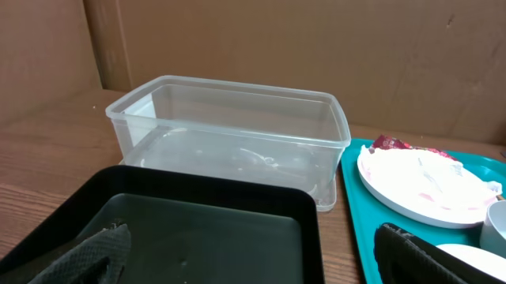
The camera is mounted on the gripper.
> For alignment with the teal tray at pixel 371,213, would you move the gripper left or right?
Right
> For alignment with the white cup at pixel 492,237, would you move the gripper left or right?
Right
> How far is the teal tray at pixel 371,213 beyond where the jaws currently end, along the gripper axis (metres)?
~0.196 m
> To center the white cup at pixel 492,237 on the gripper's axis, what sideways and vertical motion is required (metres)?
Right: 0.257 m, down: 0.139 m
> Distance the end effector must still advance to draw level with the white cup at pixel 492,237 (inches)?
~5.1 in
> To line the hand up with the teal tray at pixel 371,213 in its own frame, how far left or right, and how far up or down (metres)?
Right: 0.159 m, down: 0.164 m
